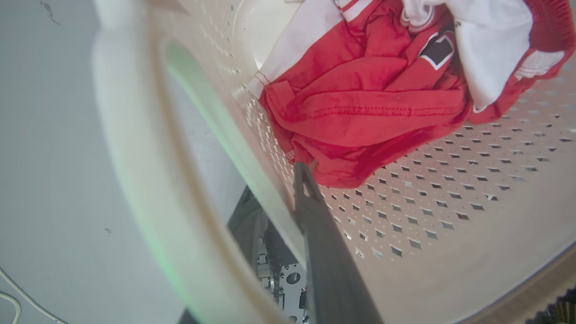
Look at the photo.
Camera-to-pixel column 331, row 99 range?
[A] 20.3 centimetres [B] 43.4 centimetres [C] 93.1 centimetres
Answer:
A
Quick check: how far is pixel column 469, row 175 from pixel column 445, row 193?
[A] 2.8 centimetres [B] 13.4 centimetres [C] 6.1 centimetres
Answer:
A
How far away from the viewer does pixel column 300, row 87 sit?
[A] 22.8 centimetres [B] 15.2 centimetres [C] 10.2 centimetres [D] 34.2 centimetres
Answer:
A
